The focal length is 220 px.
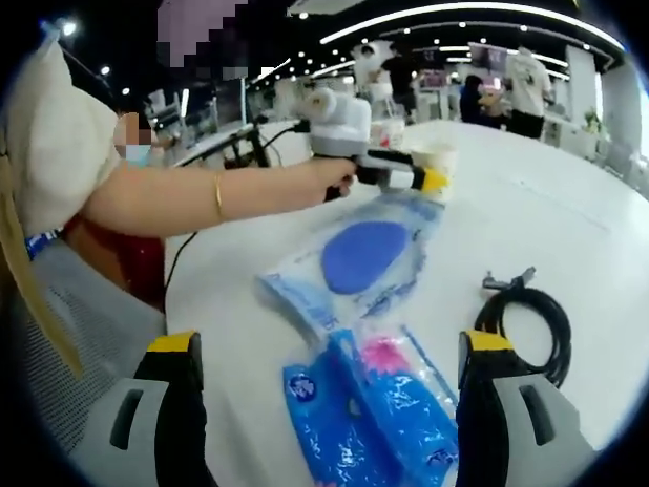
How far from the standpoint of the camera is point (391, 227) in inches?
9.95

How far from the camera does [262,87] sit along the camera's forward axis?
11.967 ft

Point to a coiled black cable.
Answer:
[528, 321]

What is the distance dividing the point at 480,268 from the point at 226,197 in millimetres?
268

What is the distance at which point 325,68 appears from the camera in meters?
3.50

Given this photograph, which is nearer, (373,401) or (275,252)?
(373,401)

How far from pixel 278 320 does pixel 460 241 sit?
0.701ft

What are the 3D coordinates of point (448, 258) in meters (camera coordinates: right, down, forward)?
(0.131, 0.017, 0.208)

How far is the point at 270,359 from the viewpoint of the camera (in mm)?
166

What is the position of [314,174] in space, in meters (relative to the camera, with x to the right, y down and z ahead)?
(-0.011, -0.073, 0.230)

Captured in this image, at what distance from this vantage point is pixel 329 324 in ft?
0.56

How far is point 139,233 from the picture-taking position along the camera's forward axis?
187mm

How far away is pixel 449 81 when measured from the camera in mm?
2261

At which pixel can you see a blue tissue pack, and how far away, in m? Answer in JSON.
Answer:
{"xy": [371, 426], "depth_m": 0.091}

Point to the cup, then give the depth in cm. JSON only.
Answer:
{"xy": [437, 156], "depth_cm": 24.5}

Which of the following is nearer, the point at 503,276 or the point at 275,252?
the point at 503,276

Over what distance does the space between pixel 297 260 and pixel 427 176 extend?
18.6 cm

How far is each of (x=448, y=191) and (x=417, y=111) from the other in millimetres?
3267

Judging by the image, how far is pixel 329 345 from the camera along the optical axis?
0.13 meters

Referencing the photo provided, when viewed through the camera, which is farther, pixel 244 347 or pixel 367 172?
pixel 367 172
